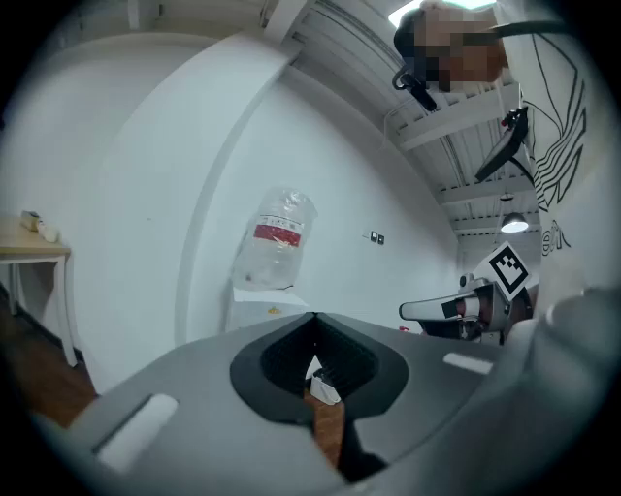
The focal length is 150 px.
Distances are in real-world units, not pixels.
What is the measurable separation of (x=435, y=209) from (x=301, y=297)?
9.691 ft

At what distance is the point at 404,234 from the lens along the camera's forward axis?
1.572 m

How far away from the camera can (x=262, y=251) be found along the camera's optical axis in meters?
0.560

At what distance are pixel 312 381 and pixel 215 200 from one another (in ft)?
4.487

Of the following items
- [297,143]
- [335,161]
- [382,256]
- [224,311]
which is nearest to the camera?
[224,311]

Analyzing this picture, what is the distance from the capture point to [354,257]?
1164 millimetres

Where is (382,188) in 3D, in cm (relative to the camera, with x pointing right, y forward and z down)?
(75.8, 139.8, -61.8)

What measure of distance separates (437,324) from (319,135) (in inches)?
52.76

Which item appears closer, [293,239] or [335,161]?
[293,239]

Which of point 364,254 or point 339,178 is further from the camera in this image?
point 364,254

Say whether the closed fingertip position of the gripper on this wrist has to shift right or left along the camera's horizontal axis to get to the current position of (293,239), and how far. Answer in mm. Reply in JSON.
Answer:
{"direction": "left", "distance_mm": 80}

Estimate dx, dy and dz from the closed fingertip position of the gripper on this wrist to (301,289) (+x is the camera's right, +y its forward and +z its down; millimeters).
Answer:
(-72, 819, 225)

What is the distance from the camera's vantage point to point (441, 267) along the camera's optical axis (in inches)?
95.69

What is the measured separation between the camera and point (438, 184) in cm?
220.9

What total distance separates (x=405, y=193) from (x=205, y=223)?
2.093 m

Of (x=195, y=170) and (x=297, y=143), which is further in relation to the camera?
(x=297, y=143)

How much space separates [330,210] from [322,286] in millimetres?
552

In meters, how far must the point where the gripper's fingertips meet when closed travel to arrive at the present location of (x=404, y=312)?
0.142

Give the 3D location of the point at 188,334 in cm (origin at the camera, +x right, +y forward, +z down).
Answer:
(-66.6, 58.6, 48.2)

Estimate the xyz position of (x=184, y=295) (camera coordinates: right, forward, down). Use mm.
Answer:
(-566, 519, 222)

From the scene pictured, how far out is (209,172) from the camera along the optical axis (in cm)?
46.8

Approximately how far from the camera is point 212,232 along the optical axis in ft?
2.203

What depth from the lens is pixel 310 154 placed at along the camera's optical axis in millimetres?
971

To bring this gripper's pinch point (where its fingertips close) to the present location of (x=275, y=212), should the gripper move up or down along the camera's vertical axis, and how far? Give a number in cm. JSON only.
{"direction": "up", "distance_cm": 19.2}

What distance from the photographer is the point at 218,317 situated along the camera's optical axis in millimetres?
678

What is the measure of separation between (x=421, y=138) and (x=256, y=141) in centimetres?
180.3

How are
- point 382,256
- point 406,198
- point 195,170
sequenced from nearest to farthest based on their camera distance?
1. point 195,170
2. point 382,256
3. point 406,198
